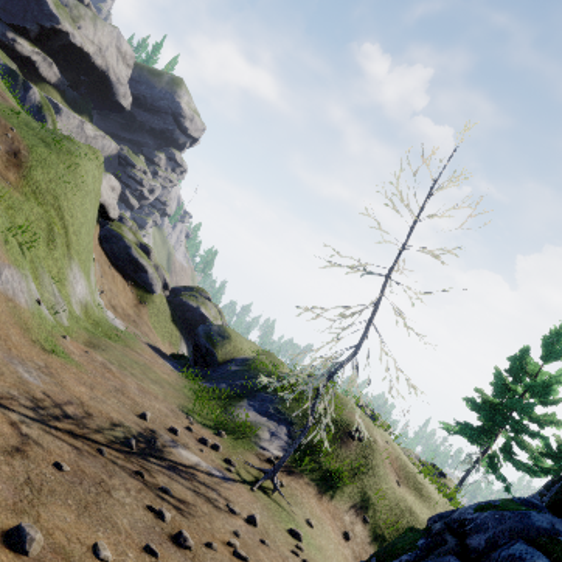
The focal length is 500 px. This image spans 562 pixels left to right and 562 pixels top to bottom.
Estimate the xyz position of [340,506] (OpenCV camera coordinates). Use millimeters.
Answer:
(1579, 6306, 13688)

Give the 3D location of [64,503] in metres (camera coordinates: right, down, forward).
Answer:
(-2.55, 2.62, 5.32)

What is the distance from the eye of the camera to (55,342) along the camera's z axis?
477 inches

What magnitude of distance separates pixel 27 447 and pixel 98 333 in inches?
570

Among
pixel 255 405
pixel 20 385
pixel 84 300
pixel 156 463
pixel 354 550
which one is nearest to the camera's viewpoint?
pixel 20 385

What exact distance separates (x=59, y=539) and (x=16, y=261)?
10119 millimetres

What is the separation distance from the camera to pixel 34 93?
39582 millimetres

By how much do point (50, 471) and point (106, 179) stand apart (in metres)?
26.7

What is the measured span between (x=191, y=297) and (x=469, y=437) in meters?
24.4

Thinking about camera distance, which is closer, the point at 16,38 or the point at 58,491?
the point at 58,491

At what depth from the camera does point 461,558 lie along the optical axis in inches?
150

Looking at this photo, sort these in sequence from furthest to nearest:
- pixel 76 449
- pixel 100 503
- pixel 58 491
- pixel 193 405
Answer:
pixel 193 405, pixel 76 449, pixel 100 503, pixel 58 491

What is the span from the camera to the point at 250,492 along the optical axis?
10.5 meters

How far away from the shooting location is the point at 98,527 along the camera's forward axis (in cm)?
531

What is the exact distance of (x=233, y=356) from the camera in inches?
1013

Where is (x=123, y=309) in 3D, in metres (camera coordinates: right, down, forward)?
(-11.47, 2.10, 34.39)

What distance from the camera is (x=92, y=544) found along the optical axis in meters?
4.88

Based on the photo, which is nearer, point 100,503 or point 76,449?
point 100,503

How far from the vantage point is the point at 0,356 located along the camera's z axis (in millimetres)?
8593

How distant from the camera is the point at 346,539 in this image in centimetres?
1285

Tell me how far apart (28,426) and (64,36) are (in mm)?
65922

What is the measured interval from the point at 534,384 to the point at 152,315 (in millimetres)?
25877

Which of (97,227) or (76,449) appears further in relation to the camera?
(97,227)
